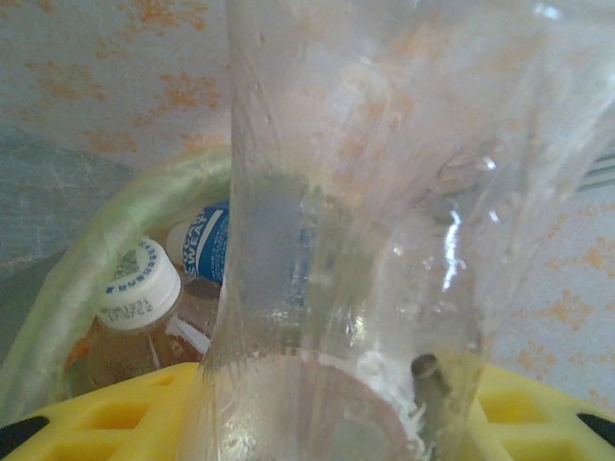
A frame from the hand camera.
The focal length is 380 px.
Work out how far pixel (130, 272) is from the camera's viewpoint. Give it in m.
0.126 m.
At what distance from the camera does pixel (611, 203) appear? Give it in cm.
56.2 cm.
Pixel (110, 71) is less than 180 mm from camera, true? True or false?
False.
